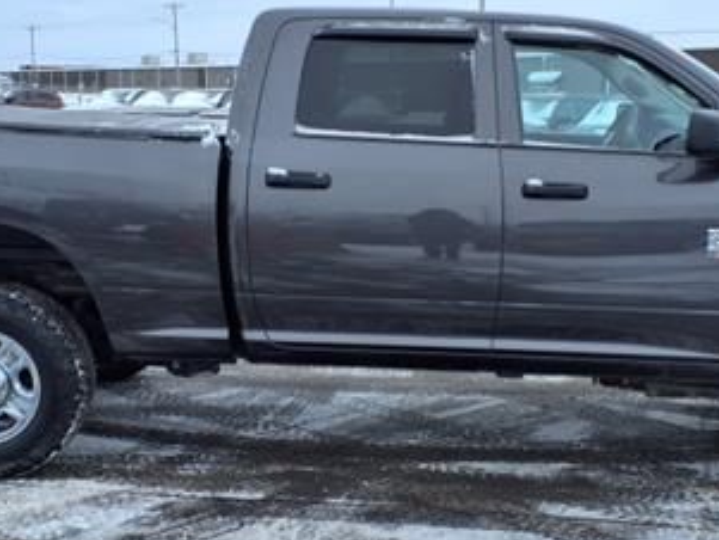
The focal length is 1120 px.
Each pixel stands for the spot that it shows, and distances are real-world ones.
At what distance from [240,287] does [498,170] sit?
1.18 m

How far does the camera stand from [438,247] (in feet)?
14.9

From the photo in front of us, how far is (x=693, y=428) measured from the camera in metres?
5.56

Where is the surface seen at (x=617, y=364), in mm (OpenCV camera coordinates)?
(1075, 393, 4620)

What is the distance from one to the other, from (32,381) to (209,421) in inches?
45.2

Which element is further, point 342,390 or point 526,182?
point 342,390

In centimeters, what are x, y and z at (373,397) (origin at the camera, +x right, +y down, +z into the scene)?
(8, 71, 627)

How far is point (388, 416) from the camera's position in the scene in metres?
5.85

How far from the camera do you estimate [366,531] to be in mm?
4255

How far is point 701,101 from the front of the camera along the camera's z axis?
454cm

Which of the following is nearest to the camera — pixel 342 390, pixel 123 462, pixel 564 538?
pixel 564 538

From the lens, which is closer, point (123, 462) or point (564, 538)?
point (564, 538)

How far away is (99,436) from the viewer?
5.54 metres

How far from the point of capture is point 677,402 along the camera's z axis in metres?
6.06

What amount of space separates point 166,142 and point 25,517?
1.60m

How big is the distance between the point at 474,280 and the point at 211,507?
140cm

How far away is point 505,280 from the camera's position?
14.9ft

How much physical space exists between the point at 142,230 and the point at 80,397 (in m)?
0.77

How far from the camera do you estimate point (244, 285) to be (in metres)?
4.71

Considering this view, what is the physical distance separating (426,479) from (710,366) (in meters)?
1.30

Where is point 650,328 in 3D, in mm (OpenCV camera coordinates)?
(1196, 240, 4543)

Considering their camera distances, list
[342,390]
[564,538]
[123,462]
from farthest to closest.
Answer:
[342,390] > [123,462] > [564,538]
